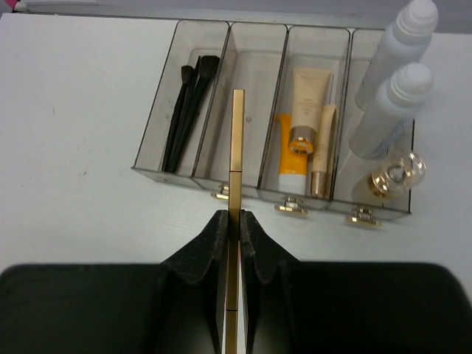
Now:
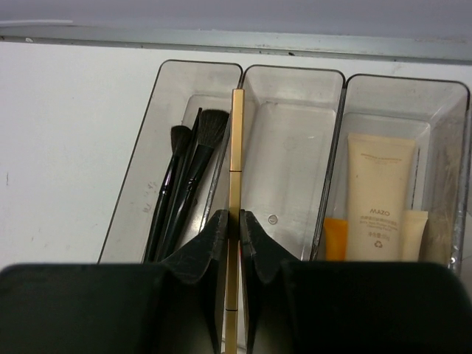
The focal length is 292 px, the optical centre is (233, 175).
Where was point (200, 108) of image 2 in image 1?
[200, 56]
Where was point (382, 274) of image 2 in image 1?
on the gripper
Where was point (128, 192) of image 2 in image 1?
[159, 98]
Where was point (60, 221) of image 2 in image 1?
[99, 135]
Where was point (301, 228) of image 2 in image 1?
[266, 122]
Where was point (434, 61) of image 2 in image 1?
[342, 27]
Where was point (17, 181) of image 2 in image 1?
[62, 111]
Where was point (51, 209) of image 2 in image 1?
[92, 127]
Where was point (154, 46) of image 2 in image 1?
[162, 19]
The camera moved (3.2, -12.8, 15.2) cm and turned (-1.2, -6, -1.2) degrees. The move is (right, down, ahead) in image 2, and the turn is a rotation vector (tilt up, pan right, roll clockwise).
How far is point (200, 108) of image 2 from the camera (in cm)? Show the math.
Same point in image 1: (200, 56)
Lens distortion: small
Without the rotation = (200, 56) rotated by (1.2, 6, 1.2) degrees = (233, 49)
Parallax in y = 49 - 108 = -59 px
Pixels from centre = 49 - 175 = -126 px
Depth = (focal length * move down - pixels from centre * move ahead) / parallax = (292 * (-12.8) - (-126) * 15.2) / (-59) = (-3737.6 - (-1915.2)) / (-59) = -1822.4 / (-59) = 30.9 cm
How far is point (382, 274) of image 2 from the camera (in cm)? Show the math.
Same point in image 1: it moves with the camera, so can't triangulate
Depth by eye ~ 3.3 cm
